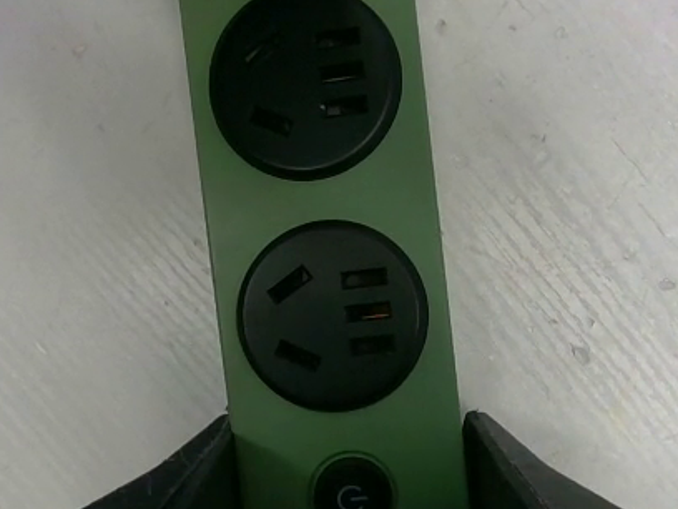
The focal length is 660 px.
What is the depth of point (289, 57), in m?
0.120
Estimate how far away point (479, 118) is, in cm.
14.9
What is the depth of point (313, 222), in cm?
12.5
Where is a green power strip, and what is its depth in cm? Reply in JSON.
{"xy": [351, 464], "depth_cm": 12.8}
